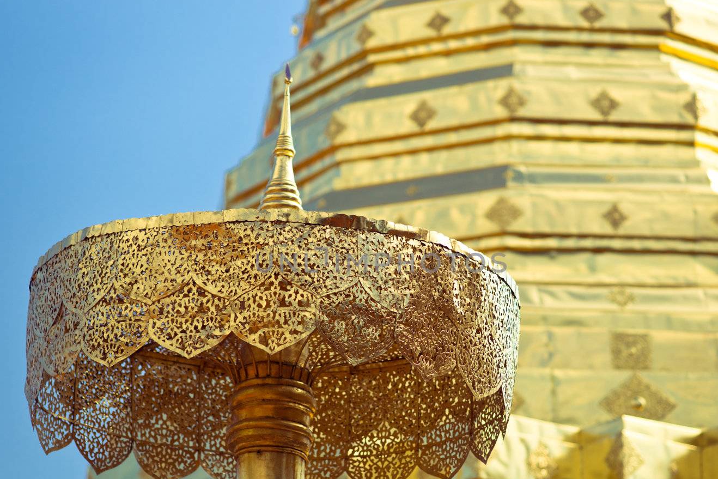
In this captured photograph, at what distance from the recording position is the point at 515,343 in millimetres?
7359

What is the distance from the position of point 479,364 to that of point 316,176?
7.53 meters

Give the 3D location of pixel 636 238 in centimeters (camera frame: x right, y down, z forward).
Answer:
(212, 0, 1297)

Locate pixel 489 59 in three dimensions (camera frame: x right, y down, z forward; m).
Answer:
(1.11, -1.53, 14.47)

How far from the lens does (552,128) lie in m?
13.8

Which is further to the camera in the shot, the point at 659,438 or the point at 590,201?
the point at 590,201

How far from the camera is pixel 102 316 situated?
265 inches

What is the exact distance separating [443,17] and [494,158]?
177 cm

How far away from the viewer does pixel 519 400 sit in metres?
11.7

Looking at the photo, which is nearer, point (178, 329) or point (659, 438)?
point (178, 329)

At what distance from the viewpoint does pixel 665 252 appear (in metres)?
12.9

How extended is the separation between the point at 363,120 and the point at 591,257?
2474mm

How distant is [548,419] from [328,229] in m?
5.32

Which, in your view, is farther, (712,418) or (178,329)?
(712,418)

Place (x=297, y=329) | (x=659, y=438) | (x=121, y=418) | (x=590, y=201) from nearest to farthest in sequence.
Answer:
(x=297, y=329) → (x=121, y=418) → (x=659, y=438) → (x=590, y=201)

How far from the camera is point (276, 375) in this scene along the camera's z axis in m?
7.06

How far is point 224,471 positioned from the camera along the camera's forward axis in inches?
322

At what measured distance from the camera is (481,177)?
1344cm

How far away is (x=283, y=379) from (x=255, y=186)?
26.4ft

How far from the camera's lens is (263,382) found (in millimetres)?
7018

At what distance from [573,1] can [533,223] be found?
261 cm

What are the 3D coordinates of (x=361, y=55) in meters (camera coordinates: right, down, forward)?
(0.02, -1.61, 14.97)

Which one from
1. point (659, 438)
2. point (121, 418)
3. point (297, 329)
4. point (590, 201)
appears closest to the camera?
point (297, 329)
